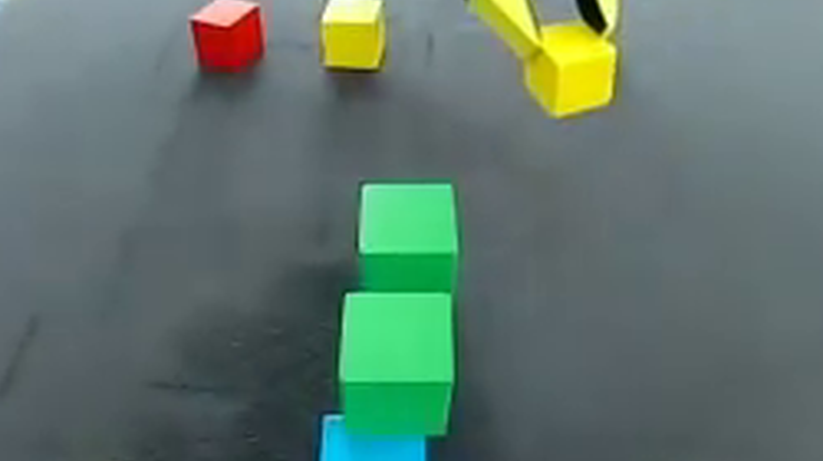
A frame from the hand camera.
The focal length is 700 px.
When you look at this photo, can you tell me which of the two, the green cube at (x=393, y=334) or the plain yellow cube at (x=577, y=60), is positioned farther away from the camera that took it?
the plain yellow cube
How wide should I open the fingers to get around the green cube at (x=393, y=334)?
3.0 centimetres
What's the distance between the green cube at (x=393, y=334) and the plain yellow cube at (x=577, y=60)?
16.0 centimetres
